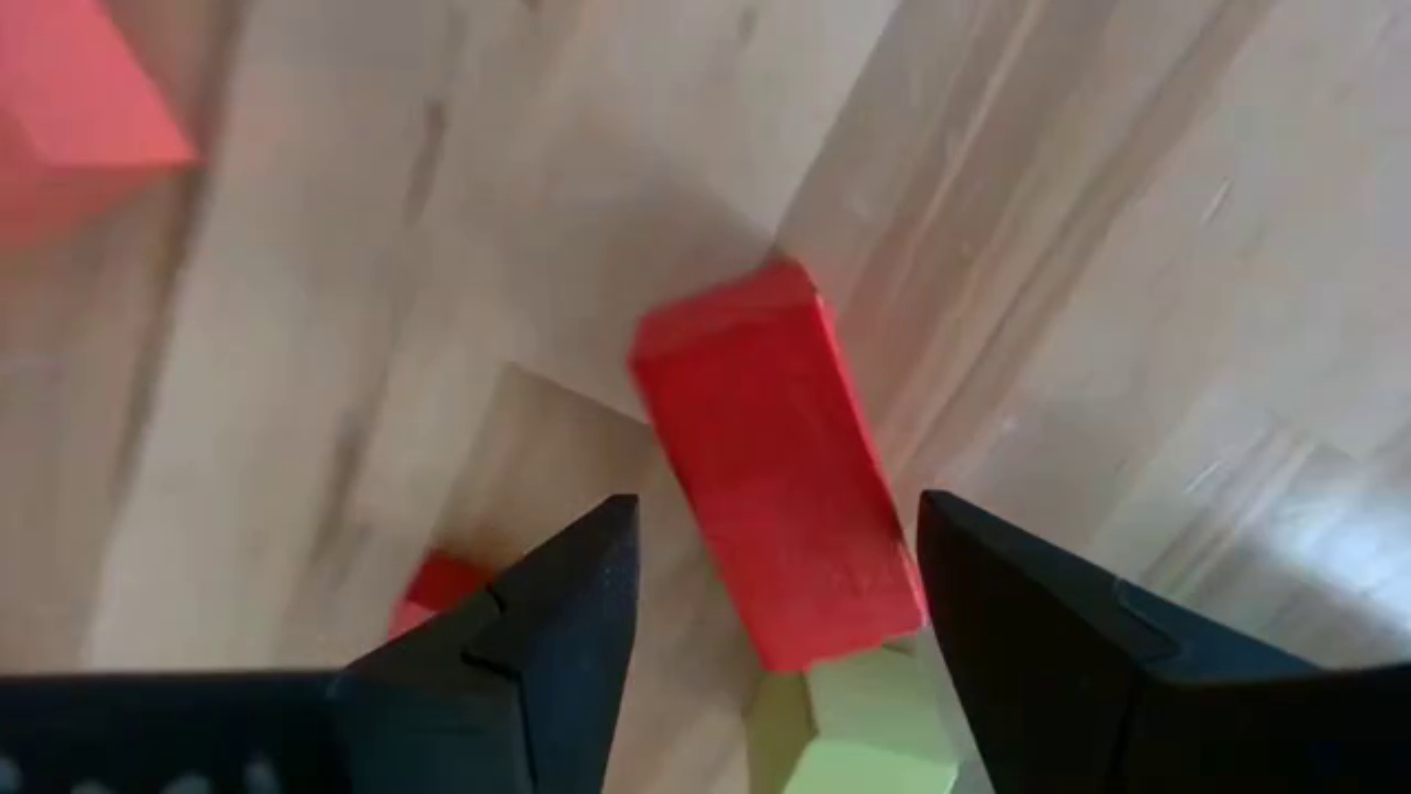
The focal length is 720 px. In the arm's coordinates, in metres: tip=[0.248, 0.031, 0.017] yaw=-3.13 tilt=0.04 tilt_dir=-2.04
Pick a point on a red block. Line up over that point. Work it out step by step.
Red block: at (737, 367)
Going straight down, the gripper lands at: (788, 520)
Offset right in the picture ≈ -0.008 m
Offset up in the picture ≈ 0.024 m
Picture right, in the arm's axes = (cos(yaw), sin(yaw)) = (cos(-3.13), sin(-3.13)) = (-1.000, -0.012)
Picture up, in the arm's axes = (-sin(yaw), cos(yaw)) = (0.012, -1.000)
Move = offset right × picture right + offset up × picture up = -0.008 × (-1.000, -0.012) + 0.024 × (0.012, -1.000) = (0.008, -0.024) m
Target = tip + move = (0.248, 0.031) + (0.008, -0.024) = (0.256, 0.007) m
Distance to move = √(0.008² + (-0.024)²) = 0.025 m
Lined up already (within 0.02 m)? 0.025 ≥ 0.02, so no
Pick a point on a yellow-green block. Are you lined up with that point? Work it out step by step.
Yellow-green block: at (845, 720)
Going straight down, the gripper lands at: (788, 520)
Offset right in the picture ≈ 0.012 m
Offset up in the picture ≈ -0.045 m
Picture right, in the arm's axes = (cos(yaw), sin(yaw)) = (cos(-3.13), sin(-3.13)) = (-1.000, -0.012)
Picture up, in the arm's axes = (-sin(yaw), cos(yaw)) = (0.012, -1.000)
Move = offset right × picture right + offset up × picture up = 0.012 × (-1.000, -0.012) + (-0.045) × (0.012, -1.000) = (-0.013, 0.045) m
Target = tip + move = (0.248, 0.031) + (-0.013, 0.045) = (0.235, 0.076) m
Distance to move = √((-0.013)² + 0.045²) = 0.047 m
Lined up (within 0.02 m)? 0.047 ≥ 0.02, so no
